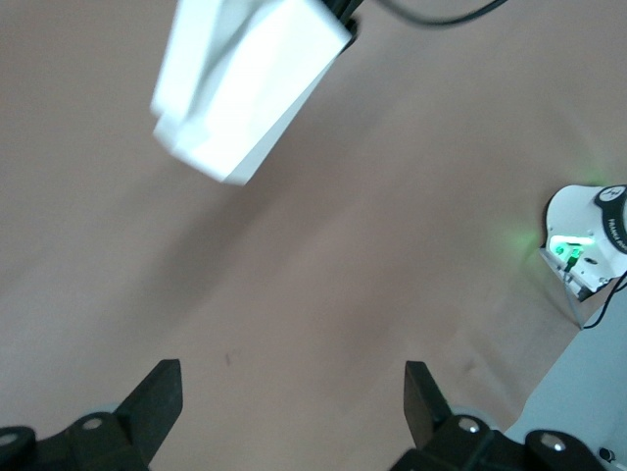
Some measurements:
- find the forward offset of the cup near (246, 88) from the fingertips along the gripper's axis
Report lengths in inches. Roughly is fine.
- Around 4 inches to go.
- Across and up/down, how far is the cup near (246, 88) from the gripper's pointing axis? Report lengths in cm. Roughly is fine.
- You'd move 4 centimeters to the left and 15 centimeters up.
